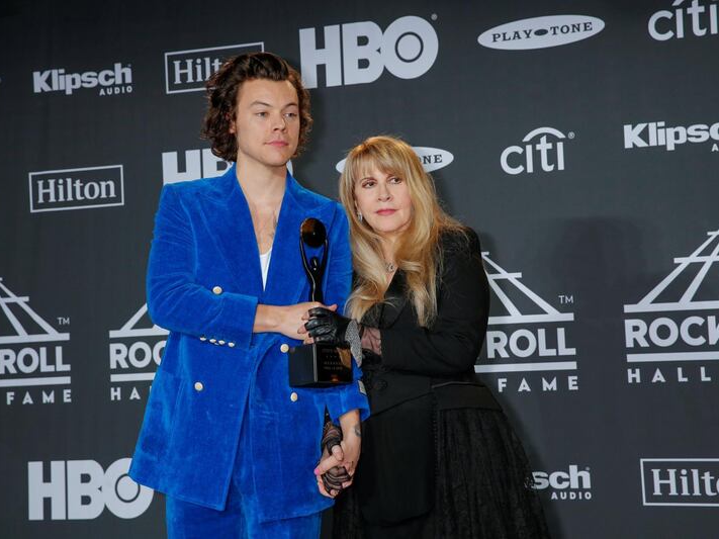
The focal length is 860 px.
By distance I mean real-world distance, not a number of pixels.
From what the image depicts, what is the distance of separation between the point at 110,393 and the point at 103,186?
104 centimetres

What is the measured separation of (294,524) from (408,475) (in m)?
0.44

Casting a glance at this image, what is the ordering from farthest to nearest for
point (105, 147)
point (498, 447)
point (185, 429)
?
point (105, 147) > point (498, 447) > point (185, 429)

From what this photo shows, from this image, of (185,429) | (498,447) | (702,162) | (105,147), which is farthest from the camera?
(105,147)

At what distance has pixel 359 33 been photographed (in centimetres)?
410

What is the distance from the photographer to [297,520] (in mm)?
2049

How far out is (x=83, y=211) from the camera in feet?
14.4

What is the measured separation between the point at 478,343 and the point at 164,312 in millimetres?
939

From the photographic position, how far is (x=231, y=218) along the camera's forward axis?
209 cm

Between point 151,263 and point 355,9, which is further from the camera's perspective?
point 355,9

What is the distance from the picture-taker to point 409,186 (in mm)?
2669

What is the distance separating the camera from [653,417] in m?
3.67

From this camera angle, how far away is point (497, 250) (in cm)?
388

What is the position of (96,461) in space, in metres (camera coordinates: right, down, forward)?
(-1.30, 0.95, 4.27)

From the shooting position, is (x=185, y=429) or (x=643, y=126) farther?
(x=643, y=126)

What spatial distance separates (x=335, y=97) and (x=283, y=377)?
2322mm

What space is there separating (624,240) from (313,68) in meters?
1.65

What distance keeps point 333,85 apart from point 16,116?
1.71 m

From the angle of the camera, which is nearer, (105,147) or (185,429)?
(185,429)

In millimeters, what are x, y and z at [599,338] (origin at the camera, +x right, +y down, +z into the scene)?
(1036, 297, 3731)

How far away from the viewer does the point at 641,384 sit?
3688 mm

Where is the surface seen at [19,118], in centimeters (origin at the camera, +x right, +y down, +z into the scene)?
(-177, -79, 451)

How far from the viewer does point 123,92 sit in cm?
440
